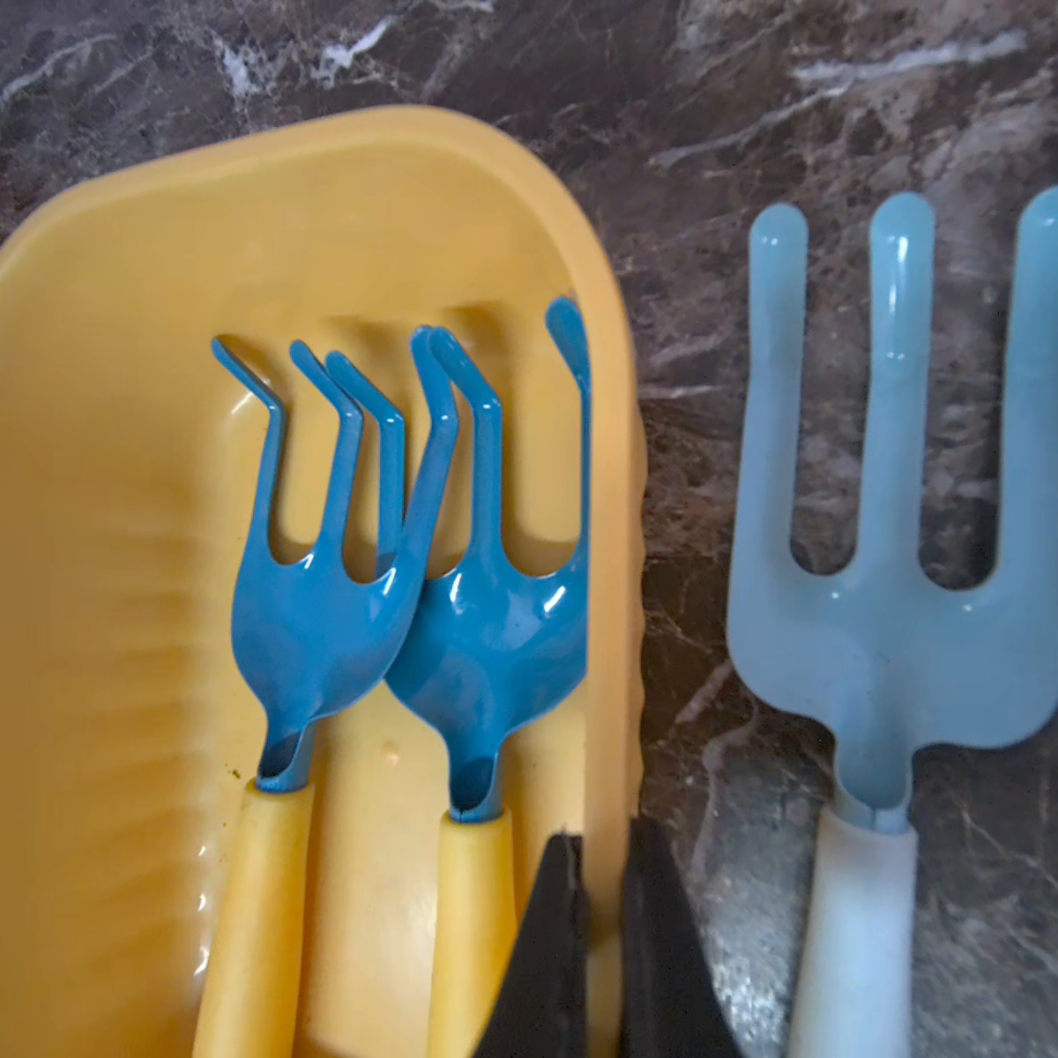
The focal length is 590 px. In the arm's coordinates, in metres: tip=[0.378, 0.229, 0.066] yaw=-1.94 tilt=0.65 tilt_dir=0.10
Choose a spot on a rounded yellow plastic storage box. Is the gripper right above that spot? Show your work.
Rounded yellow plastic storage box: at (18, 459)
Spot straight below the gripper: (657, 776)
Error right in the image ≈ -0.137 m
Error up in the image ≈ 0.070 m
Image right, in the arm's axes = (cos(yaw), sin(yaw)) = (cos(-1.94), sin(-1.94)) = (-0.361, -0.933)
Image up, in the arm's axes = (-sin(yaw), cos(yaw)) = (0.933, -0.361)
Move = error right × image right + error up × image up = -0.137 × (-0.361, -0.933) + 0.070 × (0.933, -0.361) = (0.115, 0.103) m
Goal = tip + move = (0.378, 0.229) + (0.115, 0.103) = (0.493, 0.332) m
Distance to move = √(0.115² + 0.103²) = 0.154 m
Lined up (within 0.02 m)? 0.154 ≥ 0.02, so no
